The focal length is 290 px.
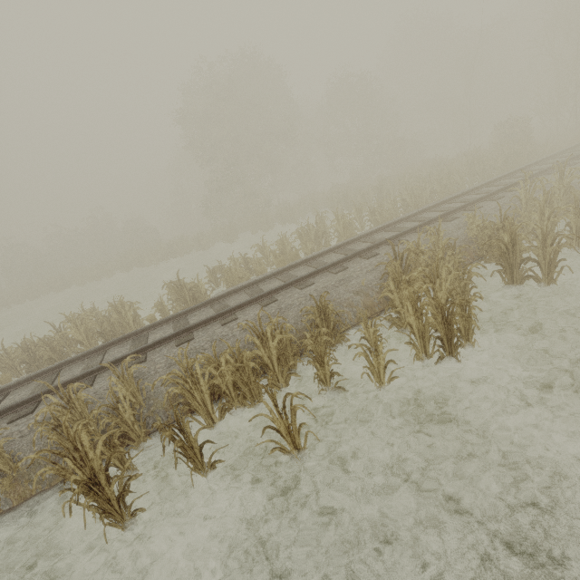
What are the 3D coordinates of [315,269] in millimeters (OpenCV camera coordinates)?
(802, -633, 9008)

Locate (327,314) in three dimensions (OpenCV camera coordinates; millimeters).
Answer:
(853, 545, 6578)

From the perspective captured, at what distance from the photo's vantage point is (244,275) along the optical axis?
1301 centimetres

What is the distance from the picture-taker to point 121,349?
832cm

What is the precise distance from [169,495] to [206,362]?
2164 mm

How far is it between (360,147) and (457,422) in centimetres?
3146

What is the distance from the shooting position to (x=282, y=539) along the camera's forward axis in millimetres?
3688

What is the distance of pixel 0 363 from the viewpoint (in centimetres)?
1095

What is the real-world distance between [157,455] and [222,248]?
2189 cm

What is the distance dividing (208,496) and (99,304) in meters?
20.6

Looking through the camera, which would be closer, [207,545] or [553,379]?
[207,545]

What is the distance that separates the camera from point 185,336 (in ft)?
25.1

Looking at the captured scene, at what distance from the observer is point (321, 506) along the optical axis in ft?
12.8

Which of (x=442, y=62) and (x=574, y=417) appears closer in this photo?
(x=574, y=417)

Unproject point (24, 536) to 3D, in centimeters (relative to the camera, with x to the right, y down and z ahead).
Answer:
(-440, 410, 482)

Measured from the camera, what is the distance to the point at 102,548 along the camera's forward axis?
14.0ft

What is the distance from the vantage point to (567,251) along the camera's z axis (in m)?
7.97

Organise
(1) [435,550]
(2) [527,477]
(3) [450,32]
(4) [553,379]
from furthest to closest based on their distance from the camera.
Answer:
(3) [450,32] → (4) [553,379] → (2) [527,477] → (1) [435,550]

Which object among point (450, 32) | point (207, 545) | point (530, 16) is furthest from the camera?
point (530, 16)

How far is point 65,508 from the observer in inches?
200

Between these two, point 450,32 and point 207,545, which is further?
point 450,32
